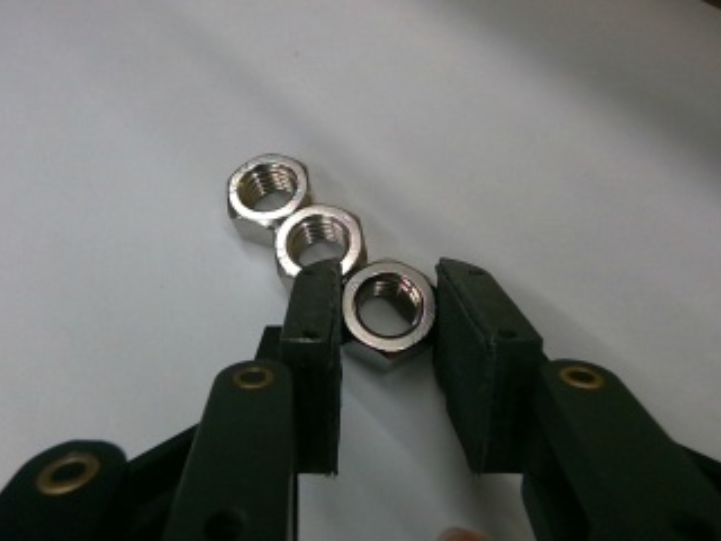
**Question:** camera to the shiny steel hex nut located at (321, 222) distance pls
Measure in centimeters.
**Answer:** Around 11.8 cm.

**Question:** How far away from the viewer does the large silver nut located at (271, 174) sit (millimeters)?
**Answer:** Estimated at 128 mm.

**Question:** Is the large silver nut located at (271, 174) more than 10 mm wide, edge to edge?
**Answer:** yes

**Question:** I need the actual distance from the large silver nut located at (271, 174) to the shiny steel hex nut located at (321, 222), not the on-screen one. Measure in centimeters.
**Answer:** Roughly 2.2 cm in a straight line.

